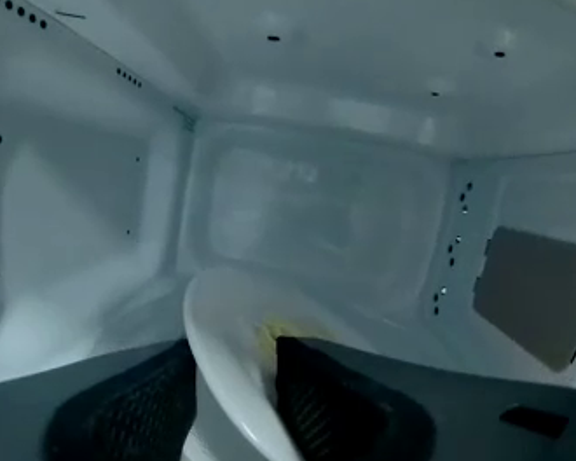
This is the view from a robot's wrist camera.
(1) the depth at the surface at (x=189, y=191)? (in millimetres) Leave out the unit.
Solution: 263
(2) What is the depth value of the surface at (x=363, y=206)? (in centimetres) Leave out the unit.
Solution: 28
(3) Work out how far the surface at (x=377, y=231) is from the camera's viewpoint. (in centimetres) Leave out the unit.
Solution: 29
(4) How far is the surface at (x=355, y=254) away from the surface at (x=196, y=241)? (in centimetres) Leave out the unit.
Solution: 18
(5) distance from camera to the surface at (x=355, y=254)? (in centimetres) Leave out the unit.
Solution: 29
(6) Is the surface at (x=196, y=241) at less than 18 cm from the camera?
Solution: no
